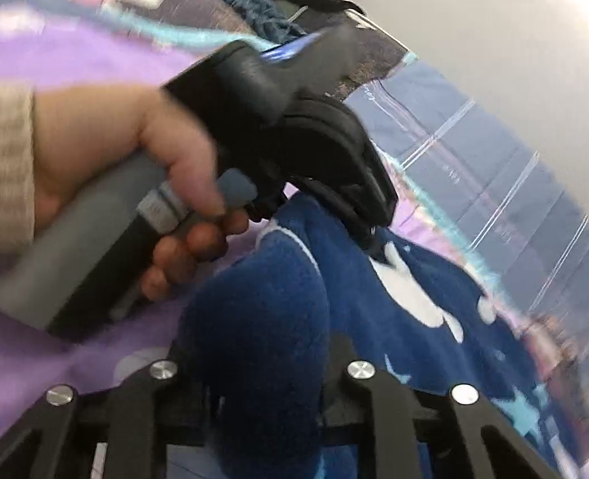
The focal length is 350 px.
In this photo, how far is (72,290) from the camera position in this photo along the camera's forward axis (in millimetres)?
95

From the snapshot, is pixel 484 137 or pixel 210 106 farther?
pixel 484 137

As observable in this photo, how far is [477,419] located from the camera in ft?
0.208

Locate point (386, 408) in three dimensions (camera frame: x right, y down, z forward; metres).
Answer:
(0.021, 0.038, 0.069)

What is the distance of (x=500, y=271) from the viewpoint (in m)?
0.919

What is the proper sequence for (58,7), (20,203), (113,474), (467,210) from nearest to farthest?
(113,474) < (20,203) < (58,7) < (467,210)

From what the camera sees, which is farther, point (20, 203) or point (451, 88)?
point (451, 88)

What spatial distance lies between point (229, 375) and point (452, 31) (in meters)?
1.541

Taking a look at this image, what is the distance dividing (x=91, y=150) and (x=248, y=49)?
0.214 ft

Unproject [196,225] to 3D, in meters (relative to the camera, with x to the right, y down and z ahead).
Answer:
(-0.036, -0.005, 0.125)

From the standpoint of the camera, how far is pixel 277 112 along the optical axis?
118mm

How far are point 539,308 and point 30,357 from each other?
123.6 centimetres

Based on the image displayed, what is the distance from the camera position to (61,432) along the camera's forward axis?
52 mm

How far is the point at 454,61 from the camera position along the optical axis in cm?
115.3

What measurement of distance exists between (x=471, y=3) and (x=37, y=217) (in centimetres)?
164.0

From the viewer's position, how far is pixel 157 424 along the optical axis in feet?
0.204

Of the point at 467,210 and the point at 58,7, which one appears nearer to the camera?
the point at 58,7

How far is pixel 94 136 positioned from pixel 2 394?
0.313 feet

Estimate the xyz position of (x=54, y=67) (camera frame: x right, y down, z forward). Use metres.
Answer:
(-0.220, -0.158, 0.233)

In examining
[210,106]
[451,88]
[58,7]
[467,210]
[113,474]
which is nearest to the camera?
[113,474]

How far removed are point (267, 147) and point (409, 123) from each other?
1.010 meters

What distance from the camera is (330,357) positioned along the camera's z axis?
9.3 centimetres

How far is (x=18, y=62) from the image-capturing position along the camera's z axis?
0.201m
